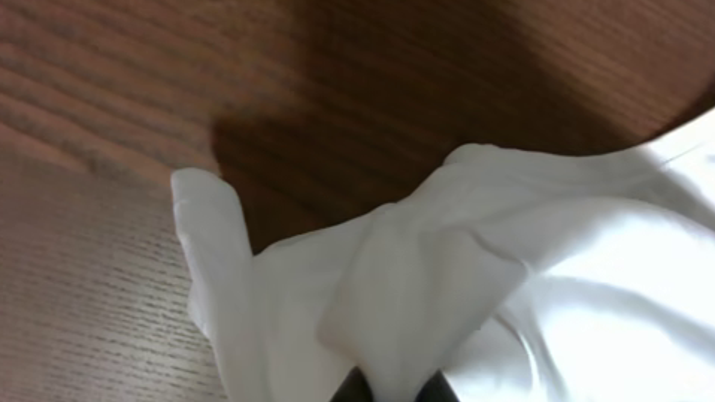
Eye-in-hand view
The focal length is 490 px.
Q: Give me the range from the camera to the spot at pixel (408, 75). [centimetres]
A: 23.1
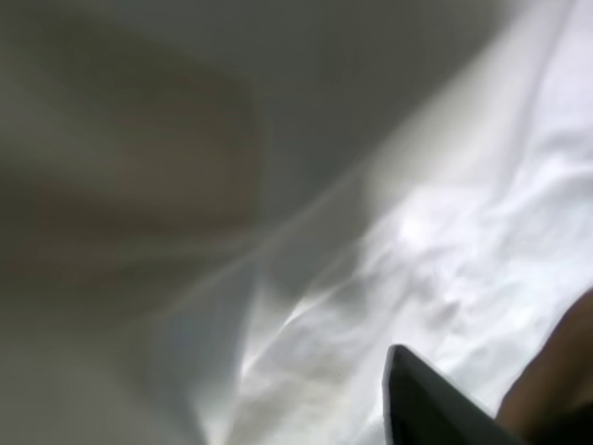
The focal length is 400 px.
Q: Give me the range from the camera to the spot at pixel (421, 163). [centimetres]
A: 10.9
